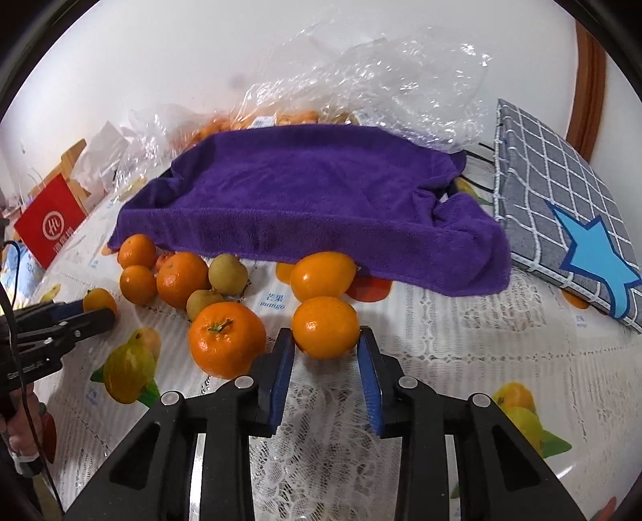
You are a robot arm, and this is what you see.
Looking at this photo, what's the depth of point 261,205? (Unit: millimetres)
224 millimetres

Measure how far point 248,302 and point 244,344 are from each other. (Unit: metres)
0.054 metres

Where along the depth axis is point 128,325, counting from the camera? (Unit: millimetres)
148 millimetres

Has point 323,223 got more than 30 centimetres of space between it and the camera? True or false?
False

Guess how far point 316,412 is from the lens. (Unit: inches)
4.4 inches

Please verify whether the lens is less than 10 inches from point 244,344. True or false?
True

